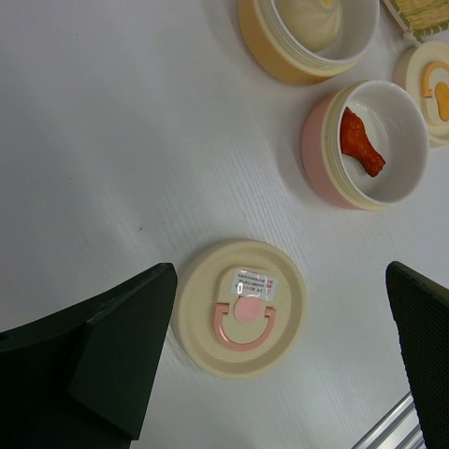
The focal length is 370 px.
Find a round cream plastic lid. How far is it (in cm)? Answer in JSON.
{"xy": [236, 336], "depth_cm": 29.9}
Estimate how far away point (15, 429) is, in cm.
6.6
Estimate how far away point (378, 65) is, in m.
0.383
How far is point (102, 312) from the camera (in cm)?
9.3
